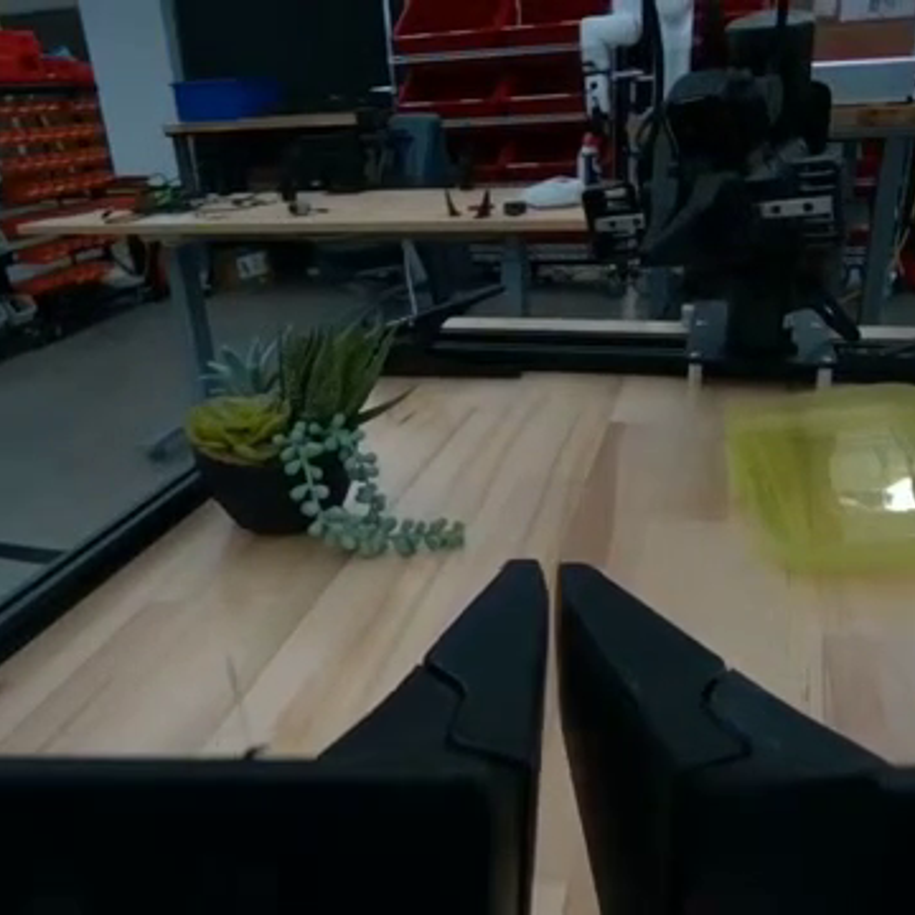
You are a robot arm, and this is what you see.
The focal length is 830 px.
The forward distance from the fingertips along the gripper's axis to the yellow case located at (885, 519) is 13.8 in.
The lateral shift required before the jaws line up with the yellow case located at (885, 519) is 8.9 in right.
